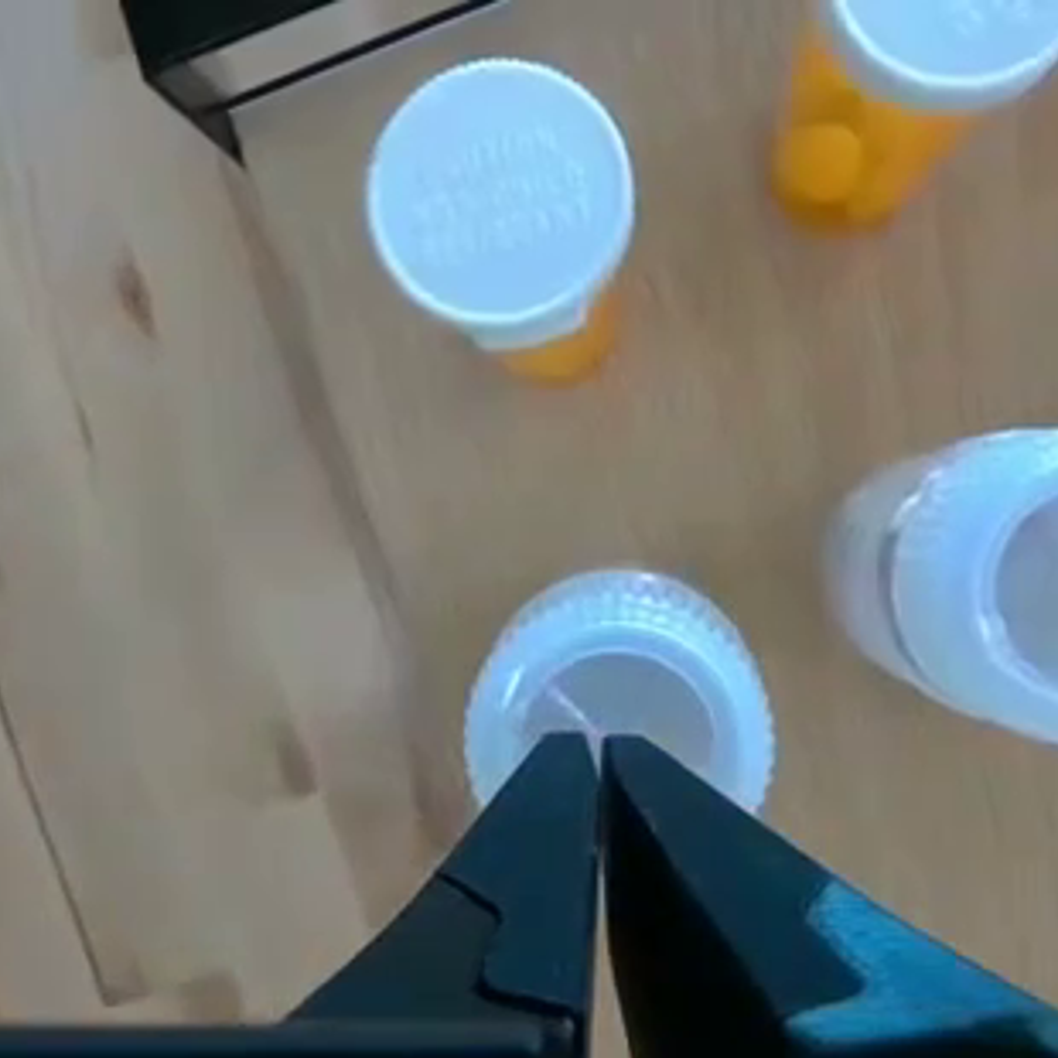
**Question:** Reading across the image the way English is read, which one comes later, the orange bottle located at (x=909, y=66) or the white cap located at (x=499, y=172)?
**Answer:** the orange bottle

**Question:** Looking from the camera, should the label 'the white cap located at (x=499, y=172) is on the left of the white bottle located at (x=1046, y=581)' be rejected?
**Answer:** no

